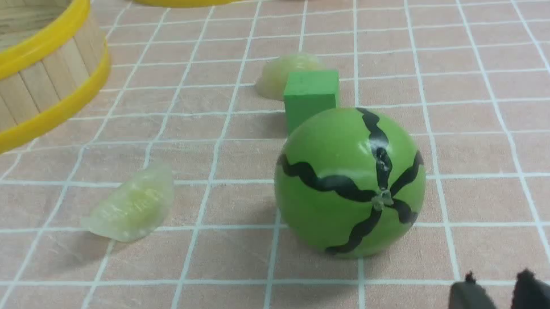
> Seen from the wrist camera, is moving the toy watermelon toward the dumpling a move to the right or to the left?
Left
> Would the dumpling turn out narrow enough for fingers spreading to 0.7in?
Nope
